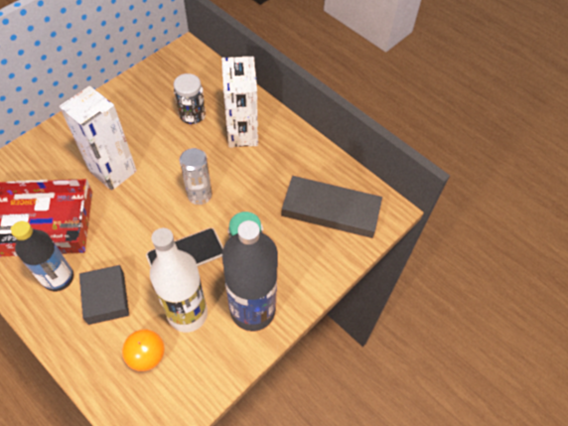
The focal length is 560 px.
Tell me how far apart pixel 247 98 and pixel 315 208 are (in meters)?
0.261

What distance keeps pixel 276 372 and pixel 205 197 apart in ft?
3.161

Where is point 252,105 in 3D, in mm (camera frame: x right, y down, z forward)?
(-64, -221, 1155)

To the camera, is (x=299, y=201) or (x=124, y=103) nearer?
(x=299, y=201)

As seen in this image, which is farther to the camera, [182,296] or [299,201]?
[299,201]

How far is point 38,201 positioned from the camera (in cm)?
117.5

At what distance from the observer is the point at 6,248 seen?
108.3 centimetres

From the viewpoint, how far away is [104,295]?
3.383ft

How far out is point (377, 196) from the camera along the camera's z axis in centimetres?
117.1

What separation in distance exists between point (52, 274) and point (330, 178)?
596 millimetres

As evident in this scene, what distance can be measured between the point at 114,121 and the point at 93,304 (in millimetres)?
346

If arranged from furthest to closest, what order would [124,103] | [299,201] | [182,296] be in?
[124,103]
[299,201]
[182,296]

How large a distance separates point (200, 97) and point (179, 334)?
51.9 centimetres

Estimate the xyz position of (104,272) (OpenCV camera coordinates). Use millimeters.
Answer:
(-338, 113, 1055)

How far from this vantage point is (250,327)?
3.357 feet

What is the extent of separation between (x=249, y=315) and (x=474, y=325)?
4.324 ft

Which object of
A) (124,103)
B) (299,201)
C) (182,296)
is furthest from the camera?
(124,103)

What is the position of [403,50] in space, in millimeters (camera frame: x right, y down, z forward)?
(589, -801, 2754)

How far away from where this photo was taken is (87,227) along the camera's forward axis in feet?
3.760

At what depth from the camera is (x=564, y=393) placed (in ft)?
6.246

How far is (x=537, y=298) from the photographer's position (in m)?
2.087

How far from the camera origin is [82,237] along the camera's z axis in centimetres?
110.9
